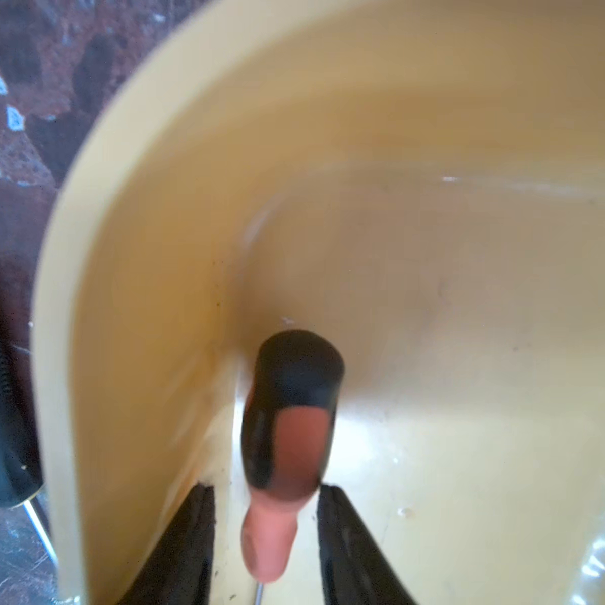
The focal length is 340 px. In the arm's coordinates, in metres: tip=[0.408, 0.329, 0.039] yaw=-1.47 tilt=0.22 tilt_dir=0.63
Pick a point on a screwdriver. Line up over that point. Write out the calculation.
Screwdriver: at (289, 418)
Spot straight below the gripper: (265, 498)
Gap right in the picture ≈ 0.006 m
Gap up in the picture ≈ 0.027 m
Picture right, in the arm's axes = (cos(yaw), sin(yaw)) = (cos(-1.47), sin(-1.47)) = (0.101, -0.995)
Picture up, in the arm's axes = (-sin(yaw), cos(yaw)) = (0.995, 0.101)
Move = gap right * picture right + gap up * picture up = 0.006 * (0.101, -0.995) + 0.027 * (0.995, 0.101) = (0.027, -0.003) m
Target = tip + move = (0.408, 0.329) + (0.027, -0.003) = (0.435, 0.326) m
Length of the move = sqrt(0.027^2 + (-0.003)^2) = 0.027 m
Lined up already (within 0.02 m)? 0.027 >= 0.02, so no
